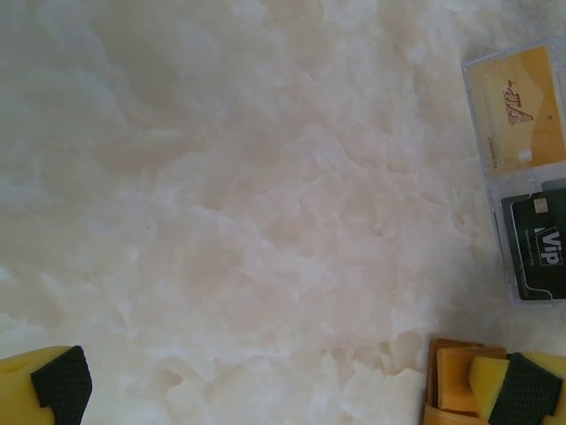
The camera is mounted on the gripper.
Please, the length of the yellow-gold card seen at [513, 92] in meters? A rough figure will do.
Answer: Around 0.08 m, longest side.
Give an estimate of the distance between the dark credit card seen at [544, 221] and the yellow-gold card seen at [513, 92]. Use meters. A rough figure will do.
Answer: The distance is about 0.10 m.
